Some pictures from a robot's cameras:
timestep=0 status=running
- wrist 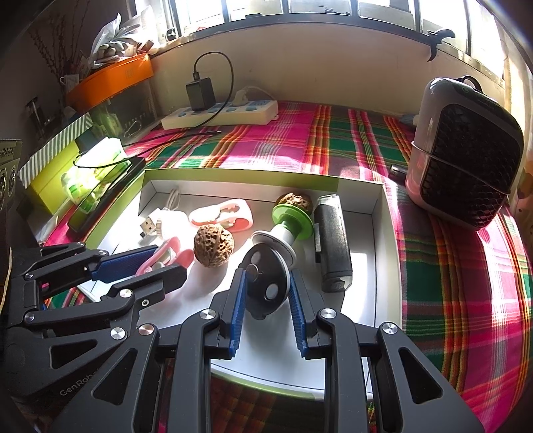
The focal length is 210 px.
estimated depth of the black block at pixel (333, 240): 0.122 metres
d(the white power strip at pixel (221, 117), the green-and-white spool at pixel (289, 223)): 0.290 metres
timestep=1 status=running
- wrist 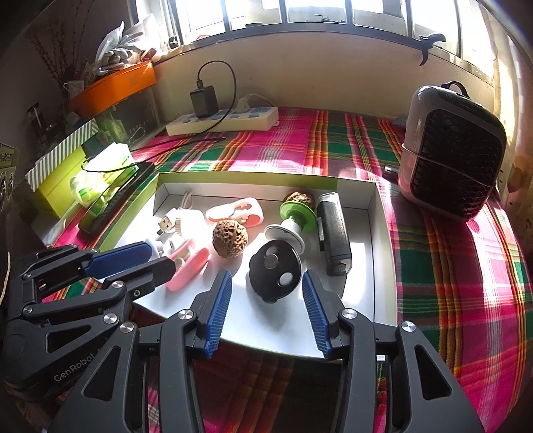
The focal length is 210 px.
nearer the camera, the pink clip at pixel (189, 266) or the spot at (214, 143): the pink clip at pixel (189, 266)
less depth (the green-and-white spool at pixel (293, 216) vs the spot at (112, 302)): the spot at (112, 302)
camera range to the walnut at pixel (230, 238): 0.156 metres
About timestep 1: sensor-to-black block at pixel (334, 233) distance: 0.142 metres
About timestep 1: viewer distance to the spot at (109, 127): 0.367 metres
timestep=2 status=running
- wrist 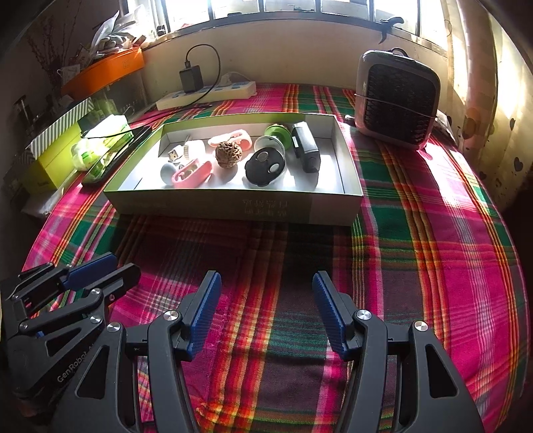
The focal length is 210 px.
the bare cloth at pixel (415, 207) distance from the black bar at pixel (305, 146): 0.130 metres
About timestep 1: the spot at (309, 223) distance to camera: 0.160 metres
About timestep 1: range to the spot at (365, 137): 0.302 metres
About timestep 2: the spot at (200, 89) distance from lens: 0.411 metres
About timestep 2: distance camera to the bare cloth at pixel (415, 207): 0.167 metres
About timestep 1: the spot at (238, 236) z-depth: 0.160 metres
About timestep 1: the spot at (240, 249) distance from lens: 0.159 metres
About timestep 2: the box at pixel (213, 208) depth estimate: 0.159 metres
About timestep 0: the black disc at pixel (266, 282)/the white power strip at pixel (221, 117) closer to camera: the black disc
